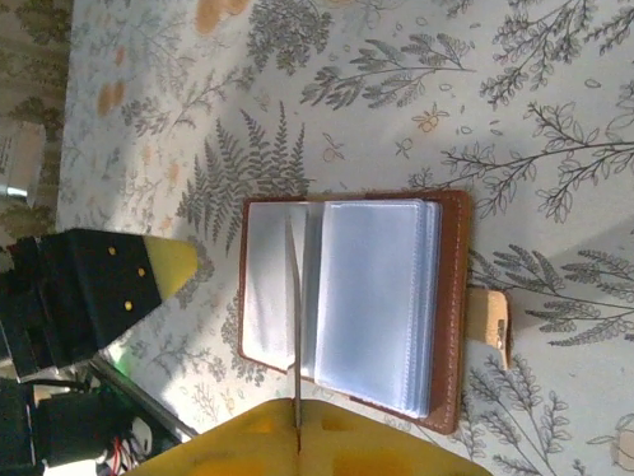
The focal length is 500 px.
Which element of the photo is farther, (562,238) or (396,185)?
(396,185)

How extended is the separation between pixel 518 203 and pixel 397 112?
0.076 m

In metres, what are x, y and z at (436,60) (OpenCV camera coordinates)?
(0.054, -0.081, 0.229)

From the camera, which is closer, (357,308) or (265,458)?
(265,458)

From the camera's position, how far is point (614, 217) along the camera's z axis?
0.175 m

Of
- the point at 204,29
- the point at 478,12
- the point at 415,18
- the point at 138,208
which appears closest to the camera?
the point at 478,12

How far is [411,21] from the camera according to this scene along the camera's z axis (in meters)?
0.240

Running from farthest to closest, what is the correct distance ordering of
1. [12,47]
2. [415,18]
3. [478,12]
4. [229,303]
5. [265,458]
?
[12,47] → [229,303] → [415,18] → [478,12] → [265,458]

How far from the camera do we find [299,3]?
0.985ft

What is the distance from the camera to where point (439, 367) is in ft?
0.704

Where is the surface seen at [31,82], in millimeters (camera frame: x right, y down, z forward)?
(-399, -218, 669)

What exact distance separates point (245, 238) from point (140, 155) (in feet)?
0.646

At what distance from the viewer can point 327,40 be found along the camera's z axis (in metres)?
0.281

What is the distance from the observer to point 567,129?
18.7 centimetres

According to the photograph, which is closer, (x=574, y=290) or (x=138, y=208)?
(x=574, y=290)

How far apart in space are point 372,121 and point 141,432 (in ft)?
1.069

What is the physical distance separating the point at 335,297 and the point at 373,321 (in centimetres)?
2.7

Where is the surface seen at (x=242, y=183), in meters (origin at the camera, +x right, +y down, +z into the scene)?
(-0.051, -0.037, 0.335)

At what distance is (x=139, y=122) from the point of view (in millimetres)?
462

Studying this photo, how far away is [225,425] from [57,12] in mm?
781

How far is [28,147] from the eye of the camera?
25.1cm

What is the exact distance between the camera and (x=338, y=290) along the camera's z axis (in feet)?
0.832

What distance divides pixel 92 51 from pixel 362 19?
430mm
